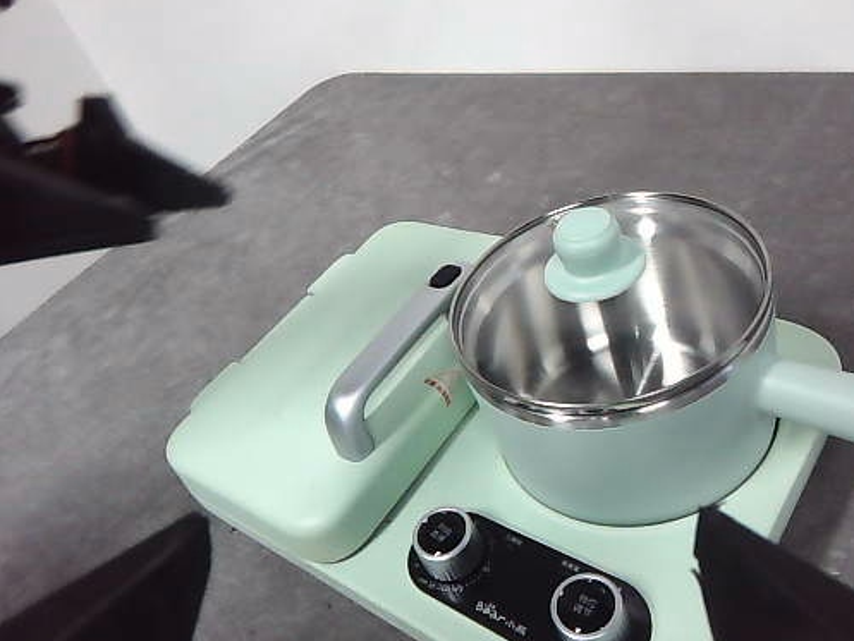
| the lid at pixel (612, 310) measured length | 6.1 inches. |
